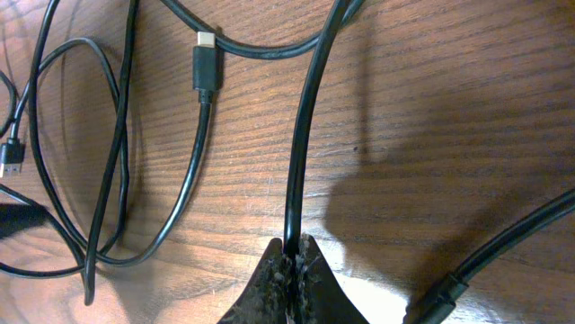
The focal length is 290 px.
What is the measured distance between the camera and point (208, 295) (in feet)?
0.49

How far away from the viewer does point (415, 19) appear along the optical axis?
0.10 metres

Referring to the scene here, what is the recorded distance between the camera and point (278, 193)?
0.419 ft

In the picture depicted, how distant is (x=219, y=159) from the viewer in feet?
0.47

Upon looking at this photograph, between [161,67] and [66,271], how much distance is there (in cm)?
16.6

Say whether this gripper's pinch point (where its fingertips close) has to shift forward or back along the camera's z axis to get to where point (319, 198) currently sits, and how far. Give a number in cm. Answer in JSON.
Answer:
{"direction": "forward", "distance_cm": 2.3}

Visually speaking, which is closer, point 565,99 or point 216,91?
point 565,99

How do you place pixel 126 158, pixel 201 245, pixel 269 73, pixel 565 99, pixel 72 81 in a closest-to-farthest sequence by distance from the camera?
1. pixel 565 99
2. pixel 269 73
3. pixel 201 245
4. pixel 126 158
5. pixel 72 81

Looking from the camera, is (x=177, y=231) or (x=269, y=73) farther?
(x=177, y=231)

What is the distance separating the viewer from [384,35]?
105mm

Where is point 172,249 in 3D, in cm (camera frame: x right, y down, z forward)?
(-6.2, 4.9, 16.2)

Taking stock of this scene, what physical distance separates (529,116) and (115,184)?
210mm

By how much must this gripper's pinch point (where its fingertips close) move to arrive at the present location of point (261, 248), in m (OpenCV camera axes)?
(-0.010, 0.005, 0.038)

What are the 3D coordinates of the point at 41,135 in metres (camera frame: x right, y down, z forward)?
(-0.200, -0.021, 0.237)

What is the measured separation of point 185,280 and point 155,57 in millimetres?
126

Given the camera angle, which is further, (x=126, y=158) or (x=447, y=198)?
(x=126, y=158)

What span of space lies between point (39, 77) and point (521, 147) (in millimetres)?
317

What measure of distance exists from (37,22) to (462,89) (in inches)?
12.19

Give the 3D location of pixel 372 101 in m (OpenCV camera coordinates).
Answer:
(0.032, -0.022, 0.107)

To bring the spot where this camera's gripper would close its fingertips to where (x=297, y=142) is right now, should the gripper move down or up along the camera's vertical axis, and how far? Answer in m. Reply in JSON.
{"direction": "up", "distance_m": 0.040}

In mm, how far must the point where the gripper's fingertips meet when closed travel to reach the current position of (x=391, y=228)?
41

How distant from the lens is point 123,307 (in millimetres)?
186

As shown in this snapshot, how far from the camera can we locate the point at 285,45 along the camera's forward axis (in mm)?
125

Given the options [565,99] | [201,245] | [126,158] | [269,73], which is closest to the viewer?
[565,99]

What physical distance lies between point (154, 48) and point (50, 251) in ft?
0.63

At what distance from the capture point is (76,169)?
211 millimetres

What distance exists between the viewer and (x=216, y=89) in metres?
0.14
